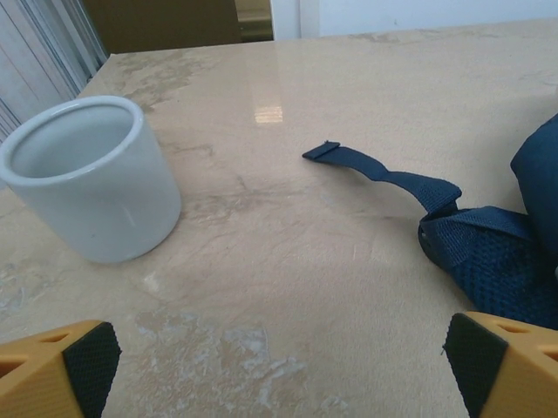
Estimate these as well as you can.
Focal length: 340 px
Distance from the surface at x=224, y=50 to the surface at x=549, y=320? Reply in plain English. The surface at x=224, y=50 lies at a distance from the surface at x=549, y=320 of about 381 mm.
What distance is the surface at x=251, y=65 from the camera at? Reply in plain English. The camera is separated from the surface at x=251, y=65 by 360 mm.
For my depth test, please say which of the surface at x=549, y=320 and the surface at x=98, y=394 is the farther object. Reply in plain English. In terms of distance to the camera, between the surface at x=549, y=320 and the surface at x=98, y=394 the larger belongs to the surface at x=549, y=320.
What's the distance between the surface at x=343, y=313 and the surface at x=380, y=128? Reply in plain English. Measured in 3D, the distance from the surface at x=343, y=313 to the surface at x=380, y=128 is 158 mm.
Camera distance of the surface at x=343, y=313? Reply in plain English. From where the picture was taken, the surface at x=343, y=313 is about 172 mm away.
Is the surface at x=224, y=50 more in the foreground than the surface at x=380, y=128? nope
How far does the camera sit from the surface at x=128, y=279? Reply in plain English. In camera coordinates, the surface at x=128, y=279 has a depth of 199 mm.
